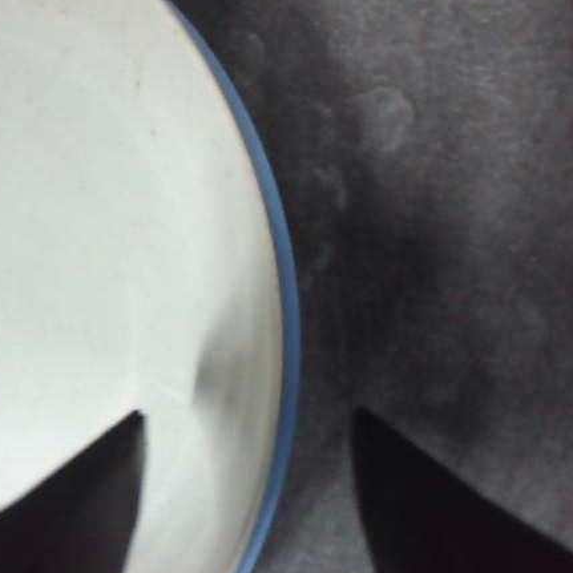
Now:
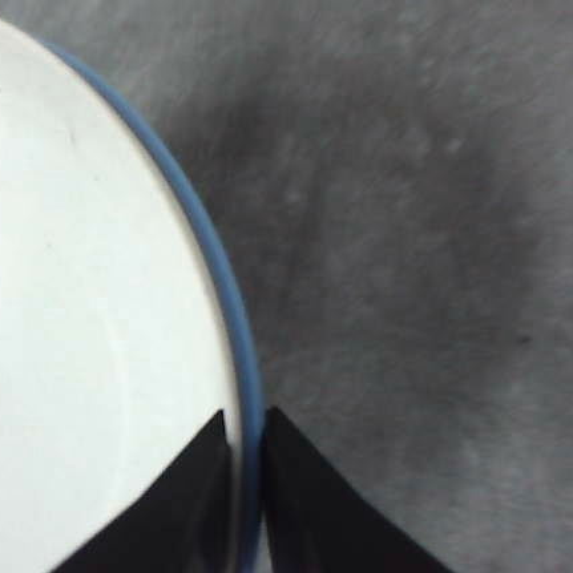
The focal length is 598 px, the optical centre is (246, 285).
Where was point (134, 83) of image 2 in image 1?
out of view
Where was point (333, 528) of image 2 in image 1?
on the gripper
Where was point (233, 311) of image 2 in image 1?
moved
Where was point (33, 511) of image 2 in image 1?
out of view
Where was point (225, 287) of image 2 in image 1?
moved
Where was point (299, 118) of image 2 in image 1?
out of view
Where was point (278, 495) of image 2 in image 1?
on the gripper
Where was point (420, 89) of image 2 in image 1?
out of view
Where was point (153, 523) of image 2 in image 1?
on the gripper
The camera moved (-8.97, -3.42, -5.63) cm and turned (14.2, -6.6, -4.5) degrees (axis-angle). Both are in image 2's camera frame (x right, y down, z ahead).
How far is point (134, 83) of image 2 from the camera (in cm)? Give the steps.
In image 1: out of view, so can't triangulate
Depth by eye ≈ 33.5 cm
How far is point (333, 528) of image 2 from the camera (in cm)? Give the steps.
In image 1: it moves with the camera, so can't triangulate
Depth by eye ≈ 7.8 cm
